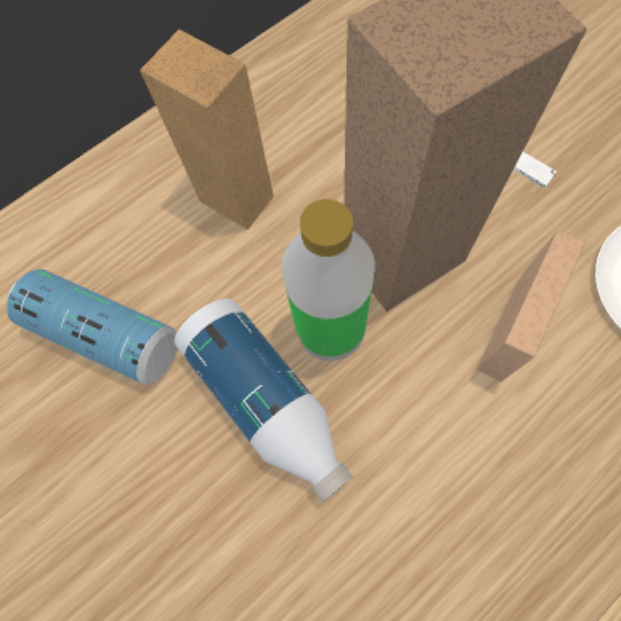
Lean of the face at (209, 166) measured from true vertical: 0 degrees
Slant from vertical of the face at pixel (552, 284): 90 degrees
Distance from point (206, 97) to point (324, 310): 164 mm
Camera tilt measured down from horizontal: 68 degrees
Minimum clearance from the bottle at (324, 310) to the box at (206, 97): 97 mm
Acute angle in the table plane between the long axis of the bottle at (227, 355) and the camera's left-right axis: 51 degrees
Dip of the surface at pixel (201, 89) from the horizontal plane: 0 degrees
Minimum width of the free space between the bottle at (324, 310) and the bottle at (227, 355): 23 mm
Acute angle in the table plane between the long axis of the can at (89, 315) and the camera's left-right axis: 26 degrees
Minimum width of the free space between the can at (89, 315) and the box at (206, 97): 121 mm
